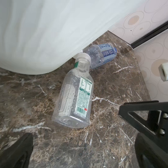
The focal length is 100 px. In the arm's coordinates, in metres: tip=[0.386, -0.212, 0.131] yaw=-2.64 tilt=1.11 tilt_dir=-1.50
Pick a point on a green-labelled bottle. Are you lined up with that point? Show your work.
Green-labelled bottle: pixel (73, 98)
Where the gripper would land, going straight down: (37, 139)
Error right in the image ~ 0.030 m
Error up in the image ~ 0.059 m
Image right, in the arm's axes = (cos(yaw), sin(yaw)) = (cos(-2.64), sin(-2.64)) = (-0.877, -0.481)
Image up, in the arm's axes = (-sin(yaw), cos(yaw)) = (0.481, -0.877)
Move = error right * image right + error up * image up = 0.030 * (-0.877, -0.481) + 0.059 * (0.481, -0.877) = (0.002, -0.066) m
Goal = tip + move = (0.386, -0.212) + (0.002, -0.066) = (0.388, -0.278) m
Distance to move = sqrt(0.002**2 + (-0.066)**2) = 0.066 m
Lined up (within 0.02 m)? 0.066 >= 0.02, so no
